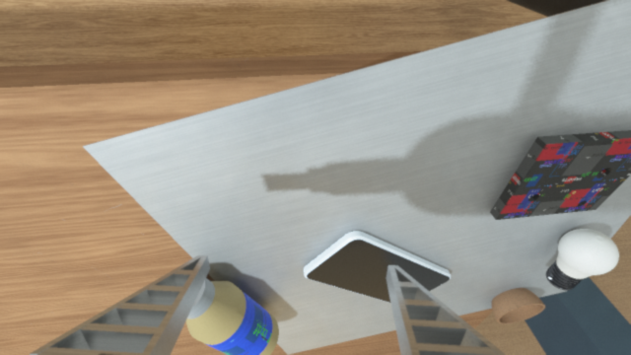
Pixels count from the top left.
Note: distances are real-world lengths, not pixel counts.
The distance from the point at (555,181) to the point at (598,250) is 100 mm.
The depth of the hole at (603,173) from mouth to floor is 5 mm.
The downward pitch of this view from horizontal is 47 deg.
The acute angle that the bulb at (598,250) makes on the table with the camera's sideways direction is 85 deg.
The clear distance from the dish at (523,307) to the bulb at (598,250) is 52 mm.
